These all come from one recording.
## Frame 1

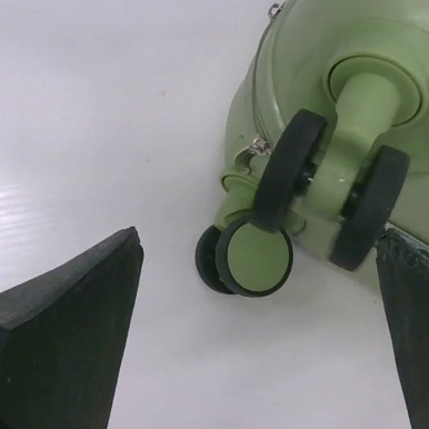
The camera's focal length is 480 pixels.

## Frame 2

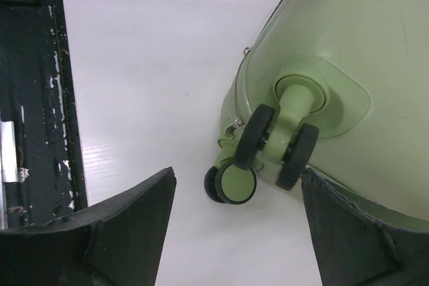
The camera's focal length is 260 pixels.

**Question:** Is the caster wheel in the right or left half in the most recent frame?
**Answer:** Right

